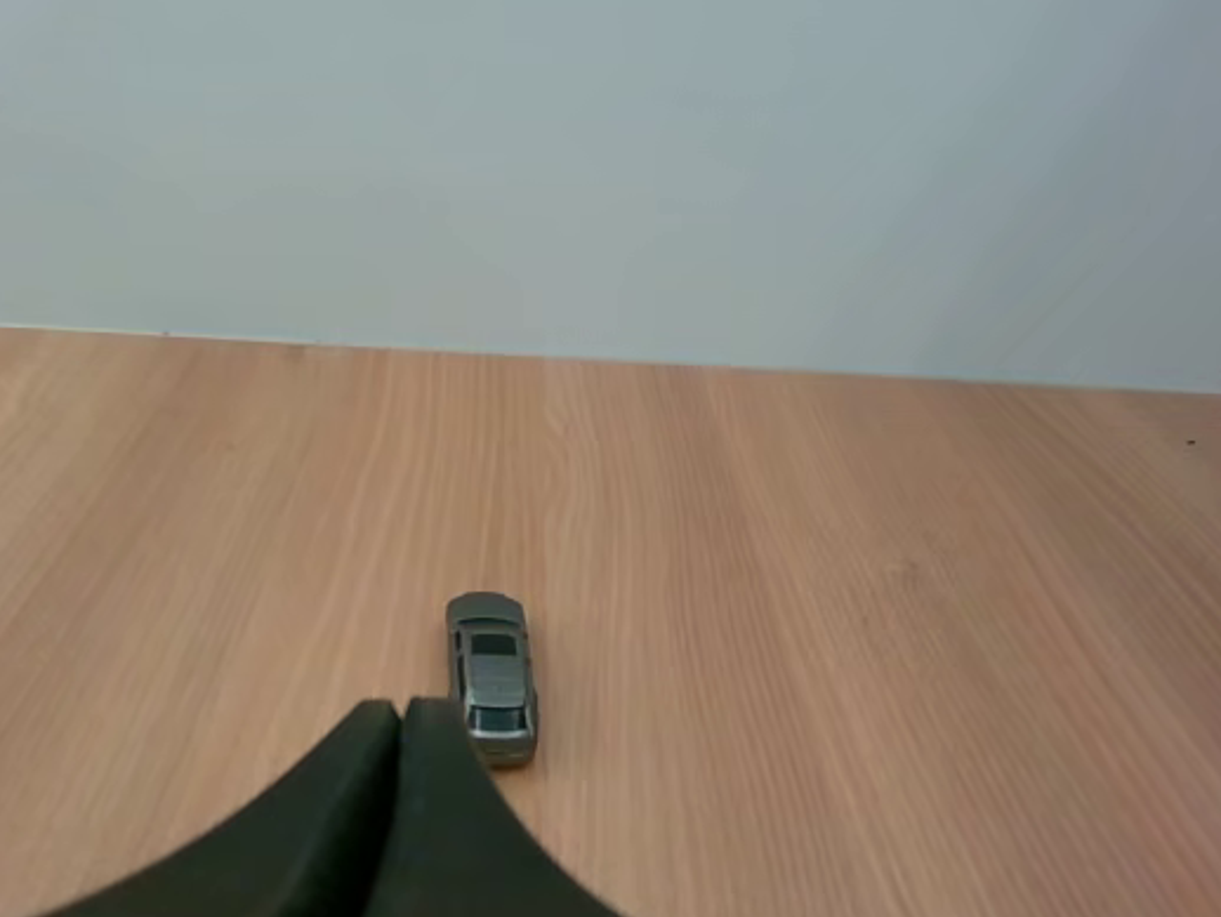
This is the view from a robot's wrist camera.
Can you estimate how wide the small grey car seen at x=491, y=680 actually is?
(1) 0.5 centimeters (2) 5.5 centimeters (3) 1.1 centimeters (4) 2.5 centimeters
4

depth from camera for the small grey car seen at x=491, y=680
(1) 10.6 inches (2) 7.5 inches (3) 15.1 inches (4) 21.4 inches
1

